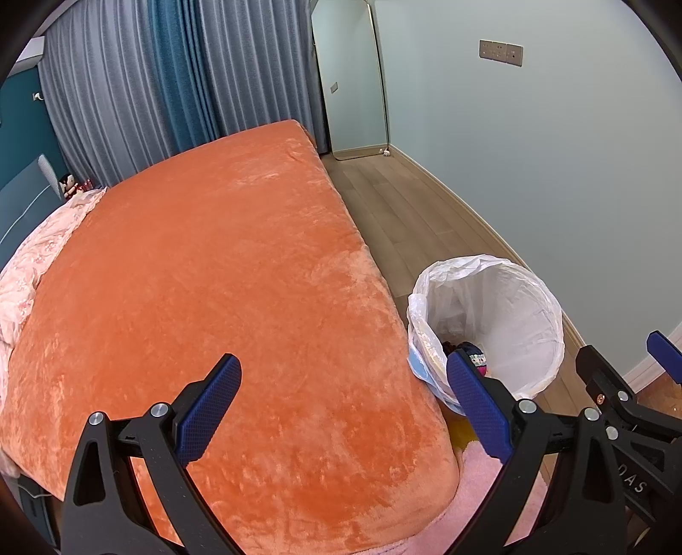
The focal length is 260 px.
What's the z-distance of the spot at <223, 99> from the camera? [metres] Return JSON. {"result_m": 1.47}
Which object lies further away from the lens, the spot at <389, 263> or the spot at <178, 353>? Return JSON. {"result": "spot at <389, 263>"}
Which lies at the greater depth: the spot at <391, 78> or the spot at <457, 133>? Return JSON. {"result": "spot at <391, 78>"}
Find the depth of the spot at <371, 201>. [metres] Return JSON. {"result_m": 1.52}
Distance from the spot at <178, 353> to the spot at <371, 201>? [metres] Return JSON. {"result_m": 1.36}
